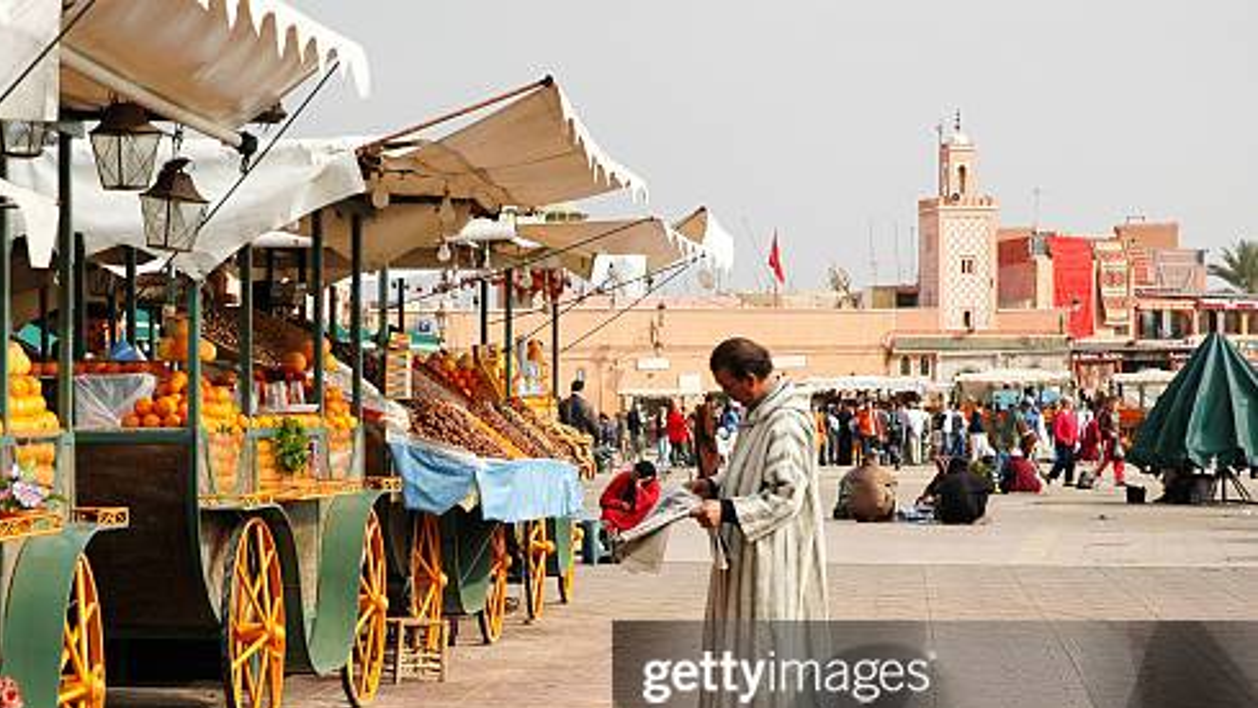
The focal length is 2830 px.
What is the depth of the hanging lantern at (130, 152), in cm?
1044.5
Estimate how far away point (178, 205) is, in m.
11.094
